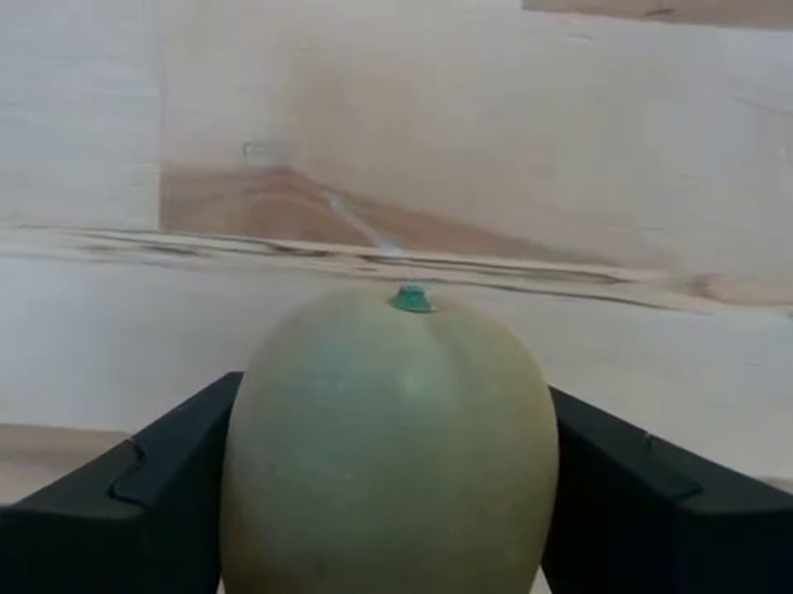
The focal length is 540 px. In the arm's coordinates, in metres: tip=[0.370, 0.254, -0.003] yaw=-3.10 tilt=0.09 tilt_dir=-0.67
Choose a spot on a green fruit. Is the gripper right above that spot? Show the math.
Green fruit: at (392, 438)
Spot straight below the gripper: (379, 389)
Offset right in the image ≈ 0.000 m
Offset up in the image ≈ 0.012 m, ignoring height (the point only appears below the landing spot because of the viewpoint)
Image right, in the arm's axes = (cos(yaw), sin(yaw)) = (cos(-3.10), sin(-3.10)) = (-0.999, -0.042)
Image up, in the arm's axes = (-sin(yaw), cos(yaw)) = (0.042, -0.999)
Move = offset right × image right + offset up × image up = 0.000 × (-0.999, -0.042) + 0.012 × (0.042, -0.999) = (0.001, -0.012) m
New position = tip + move = (0.370, 0.254) + (0.001, -0.012) = (0.371, 0.242) m
Distance to move = √(0.001² + (-0.012)²) = 0.012 m
Lined up (within 0.02 m)? 0.012 < 0.02, so yes
